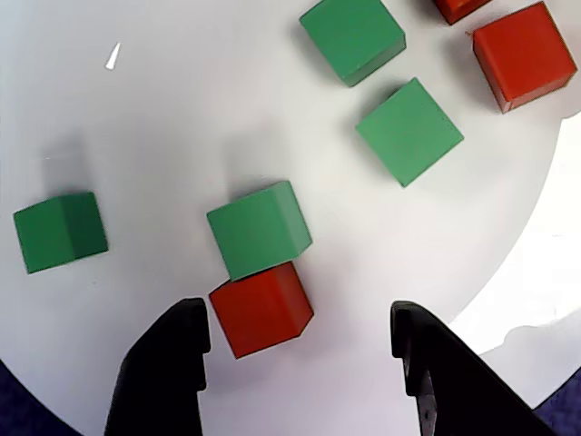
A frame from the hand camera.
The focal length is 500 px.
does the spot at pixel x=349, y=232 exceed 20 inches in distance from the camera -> no
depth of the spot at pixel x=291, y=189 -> 6.3 inches
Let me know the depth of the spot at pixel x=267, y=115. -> 6.5 inches
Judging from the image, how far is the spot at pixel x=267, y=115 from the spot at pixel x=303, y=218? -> 1.4 inches
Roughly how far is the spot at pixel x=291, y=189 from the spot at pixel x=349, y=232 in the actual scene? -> 0.9 inches
